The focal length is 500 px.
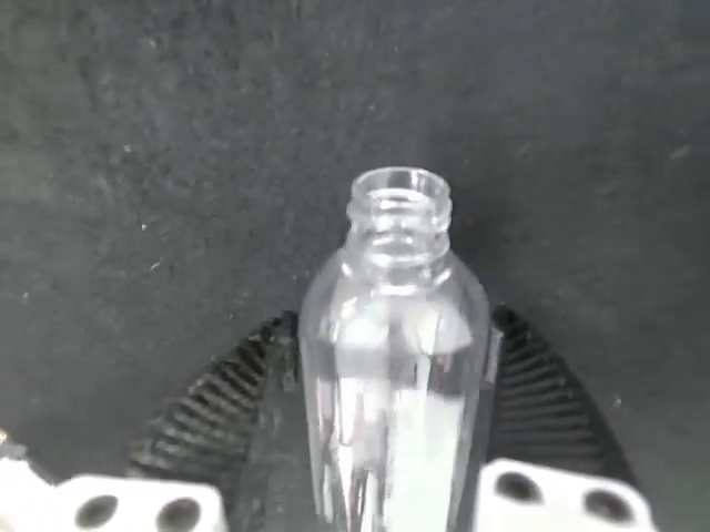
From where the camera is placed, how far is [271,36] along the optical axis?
11.6 centimetres

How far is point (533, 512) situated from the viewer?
7.3 cm

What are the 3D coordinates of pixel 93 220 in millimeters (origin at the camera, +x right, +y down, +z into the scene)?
(-75, -13, 150)

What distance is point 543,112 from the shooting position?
0.118 m

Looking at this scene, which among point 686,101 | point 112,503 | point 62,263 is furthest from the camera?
point 62,263

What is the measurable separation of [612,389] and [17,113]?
0.189 meters

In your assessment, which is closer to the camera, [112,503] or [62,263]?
[112,503]

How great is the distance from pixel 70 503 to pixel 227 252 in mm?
86

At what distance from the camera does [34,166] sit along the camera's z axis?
5.60 inches

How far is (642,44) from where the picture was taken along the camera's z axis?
108 mm

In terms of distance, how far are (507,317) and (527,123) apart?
4.7 cm

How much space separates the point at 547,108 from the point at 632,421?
0.109m

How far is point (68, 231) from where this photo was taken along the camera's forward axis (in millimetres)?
153

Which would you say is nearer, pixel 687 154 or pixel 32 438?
pixel 687 154

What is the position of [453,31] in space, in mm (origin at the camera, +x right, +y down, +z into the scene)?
(23, -51, 111)

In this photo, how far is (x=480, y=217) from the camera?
13.4cm

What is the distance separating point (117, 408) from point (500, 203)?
0.529ft

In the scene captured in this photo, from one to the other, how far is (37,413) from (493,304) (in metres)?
0.183

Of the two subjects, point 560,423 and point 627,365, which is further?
point 627,365

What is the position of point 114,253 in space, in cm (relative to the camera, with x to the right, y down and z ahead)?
(-7.1, -0.3, 15.6)

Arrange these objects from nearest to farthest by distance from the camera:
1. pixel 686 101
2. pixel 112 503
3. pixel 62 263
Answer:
pixel 112 503 < pixel 686 101 < pixel 62 263

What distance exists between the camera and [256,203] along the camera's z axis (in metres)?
0.140

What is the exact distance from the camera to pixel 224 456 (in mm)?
89
